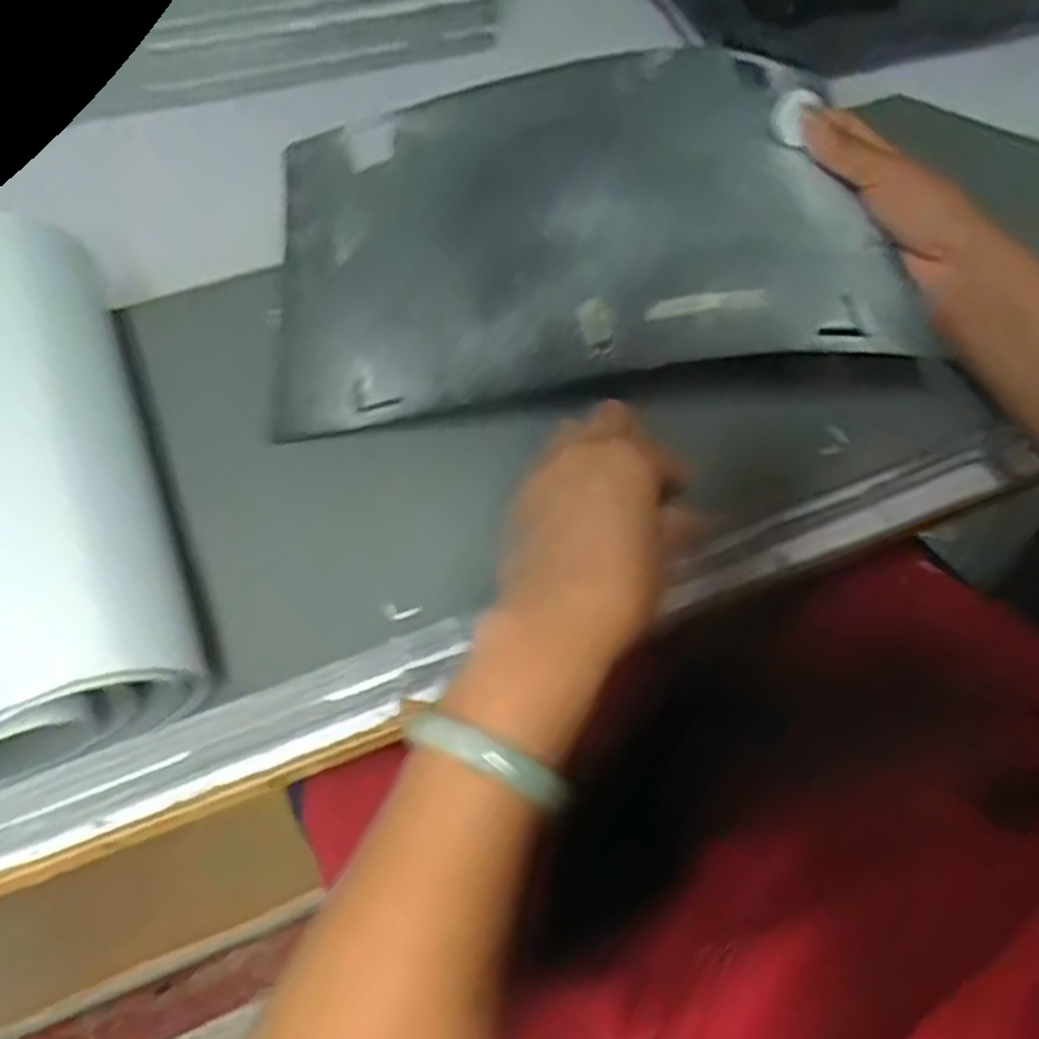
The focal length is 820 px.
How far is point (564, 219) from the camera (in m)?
0.430
